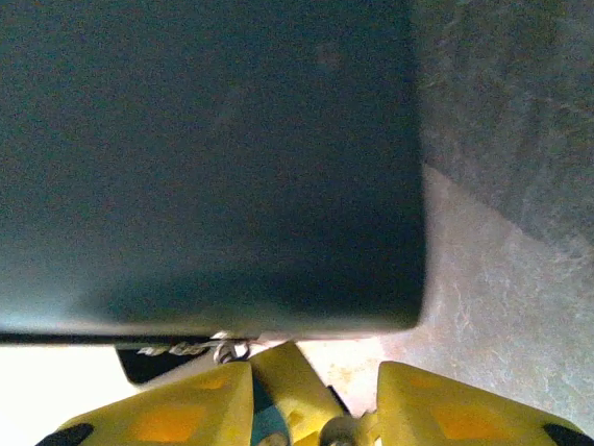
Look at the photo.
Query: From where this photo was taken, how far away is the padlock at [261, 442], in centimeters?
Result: 10.1
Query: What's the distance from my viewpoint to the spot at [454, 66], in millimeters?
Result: 119
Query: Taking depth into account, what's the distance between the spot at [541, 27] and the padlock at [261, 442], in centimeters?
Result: 11.4
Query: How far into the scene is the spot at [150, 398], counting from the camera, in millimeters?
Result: 74
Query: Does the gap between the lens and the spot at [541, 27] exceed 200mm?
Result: no
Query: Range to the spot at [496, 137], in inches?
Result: 4.5
